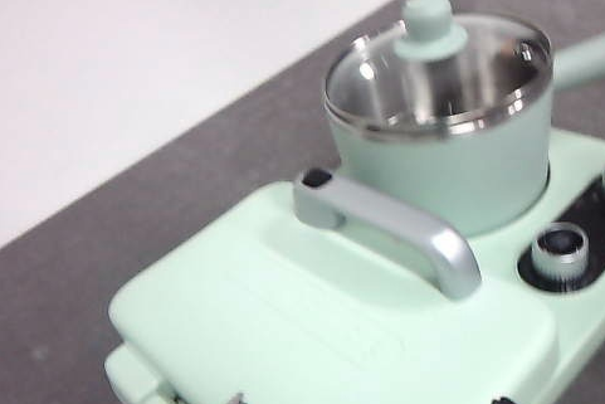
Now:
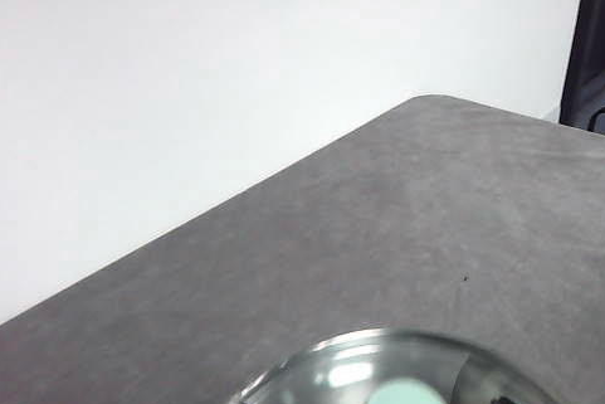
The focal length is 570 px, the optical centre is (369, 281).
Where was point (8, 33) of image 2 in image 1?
out of view
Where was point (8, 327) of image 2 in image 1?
[200, 127]
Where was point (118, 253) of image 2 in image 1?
[262, 79]
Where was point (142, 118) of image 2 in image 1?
out of view
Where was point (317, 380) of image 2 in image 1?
[393, 53]
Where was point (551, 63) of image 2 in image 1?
out of view
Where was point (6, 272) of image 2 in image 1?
[195, 88]
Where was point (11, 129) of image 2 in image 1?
out of view
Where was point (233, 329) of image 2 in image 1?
hidden
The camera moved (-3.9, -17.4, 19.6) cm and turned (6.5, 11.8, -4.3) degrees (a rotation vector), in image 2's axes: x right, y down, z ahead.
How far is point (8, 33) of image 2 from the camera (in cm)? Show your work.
In image 1: out of view, so can't triangulate
Depth by eye ≈ 41.4 cm
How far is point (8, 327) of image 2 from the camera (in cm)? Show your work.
In image 1: (200, 127)
Lens distortion: small
Without the rotation = (200, 127) rotated by (-6.5, -11.8, 4.3) degrees = (79, 167)
Disparity in y = 167 - 327 = -160 px
Pixels from centre = 167 - 281 = -114 px
Depth = (focal length × move down - pixels from centre × move ahead) / disparity = (570 × (-17.4) - (-114) × 19.6) / (-160) = (-9918 - (-2234.4)) / (-160) = -7683.6 / (-160) = 48.0 cm
